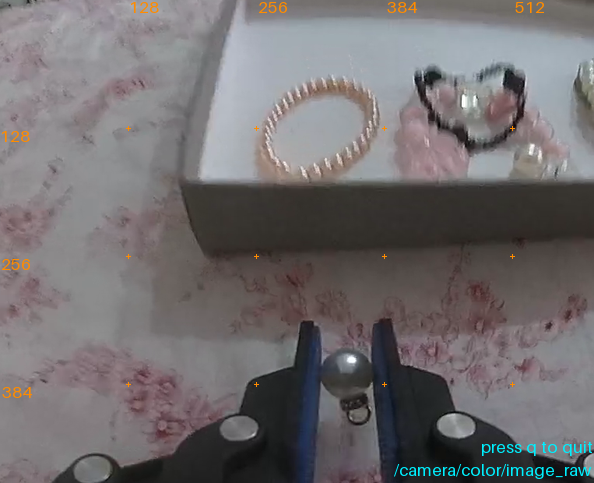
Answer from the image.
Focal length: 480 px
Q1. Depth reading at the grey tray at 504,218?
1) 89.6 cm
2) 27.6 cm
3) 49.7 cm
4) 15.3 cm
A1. 4)

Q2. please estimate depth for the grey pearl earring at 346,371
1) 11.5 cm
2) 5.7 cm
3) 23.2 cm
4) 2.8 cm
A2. 1)

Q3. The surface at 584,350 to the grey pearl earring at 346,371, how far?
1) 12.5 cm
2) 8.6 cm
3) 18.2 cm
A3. 2)

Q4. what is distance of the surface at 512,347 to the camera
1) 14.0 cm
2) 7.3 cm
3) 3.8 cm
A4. 1)

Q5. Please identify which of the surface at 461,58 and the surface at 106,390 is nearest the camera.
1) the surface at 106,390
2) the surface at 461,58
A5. 1)

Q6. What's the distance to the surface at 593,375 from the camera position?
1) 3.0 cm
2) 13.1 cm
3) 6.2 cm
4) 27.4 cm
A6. 2)

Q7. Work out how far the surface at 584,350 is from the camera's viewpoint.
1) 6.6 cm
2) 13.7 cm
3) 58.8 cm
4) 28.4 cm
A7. 2)

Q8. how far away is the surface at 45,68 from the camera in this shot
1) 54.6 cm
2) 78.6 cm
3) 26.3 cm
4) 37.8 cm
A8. 3)

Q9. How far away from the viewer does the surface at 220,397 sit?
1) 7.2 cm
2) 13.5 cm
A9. 2)

